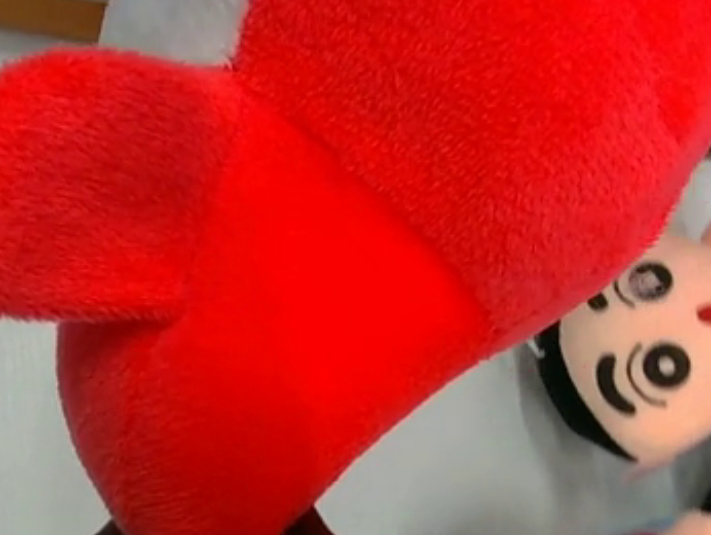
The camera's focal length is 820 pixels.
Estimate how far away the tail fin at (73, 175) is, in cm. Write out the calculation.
Actual size ≈ 2.9 cm
Opposite edges: (68, 320), (79, 53)
Apparent size = sqrt((79 - 68)^2 + (320 - 53)^2) = 267 px
Depth = focal length * actual size / apparent size = 820 * 2.9 / 267 = 8.9 cm
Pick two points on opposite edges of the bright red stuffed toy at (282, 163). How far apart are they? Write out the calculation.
Actual size ≈ 7.7 cm
Opposite edges: (106, 27), (514, 343)
Apparent size = sqrt((514 - 106)^2 + (343 - 27)^2) = 516 px
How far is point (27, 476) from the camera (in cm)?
39.9
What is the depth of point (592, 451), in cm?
46.3
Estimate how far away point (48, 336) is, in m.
0.409
